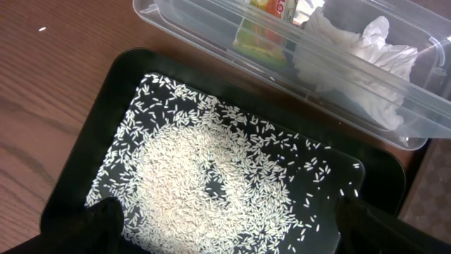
With the gripper as reference, the white tissue sits to the right.
The separation between the fingertips and the black tray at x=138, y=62 measures 7 inches.
The z-distance from the camera to the white tissue is 8 inches.
